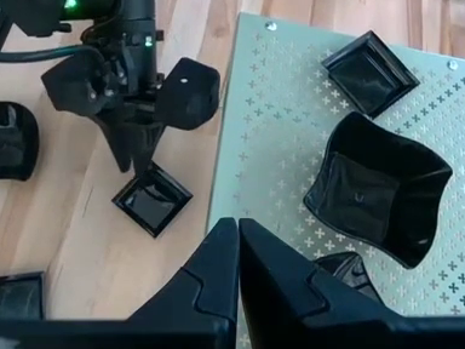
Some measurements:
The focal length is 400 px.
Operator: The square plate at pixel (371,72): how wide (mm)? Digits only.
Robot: 61
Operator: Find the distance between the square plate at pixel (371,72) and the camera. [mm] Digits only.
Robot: 326
